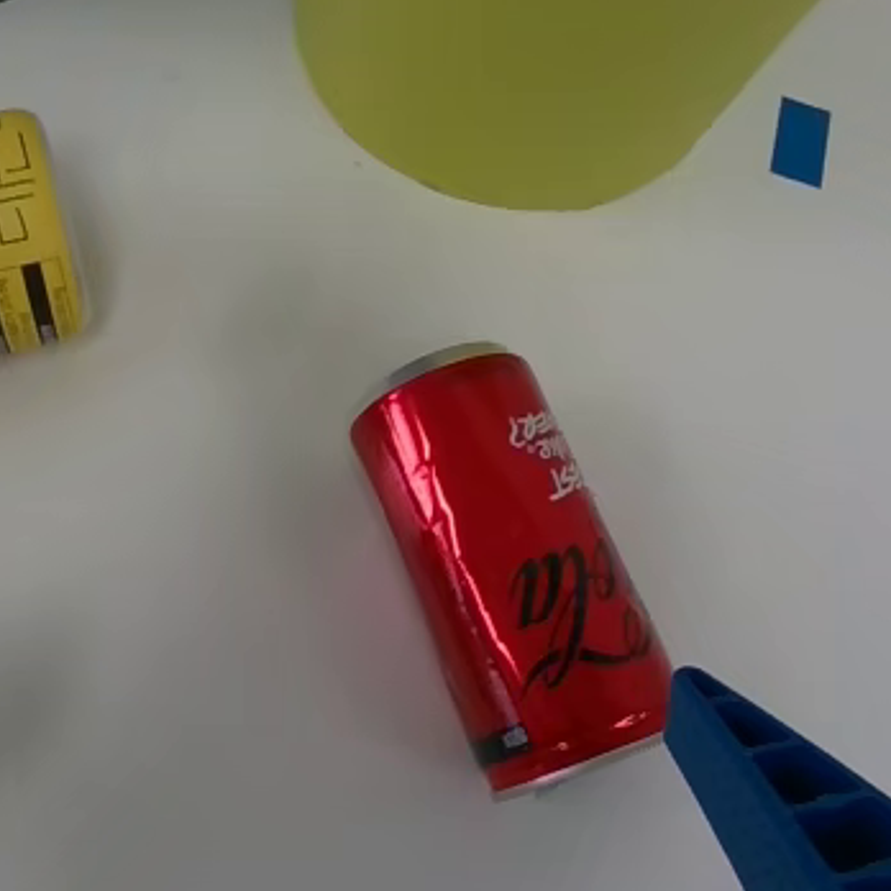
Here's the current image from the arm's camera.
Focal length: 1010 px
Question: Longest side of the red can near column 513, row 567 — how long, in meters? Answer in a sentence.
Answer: The actual length of the red can near column 513, row 567 is close to 0.102 meters.

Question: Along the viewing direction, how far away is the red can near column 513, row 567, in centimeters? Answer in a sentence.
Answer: The red can near column 513, row 567 lies at roughly 23.2 centimeters from the camera.

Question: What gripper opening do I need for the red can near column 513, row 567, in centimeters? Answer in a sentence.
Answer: The span of the red can near column 513, row 567 from edge to edge is 4.9 centimeters.

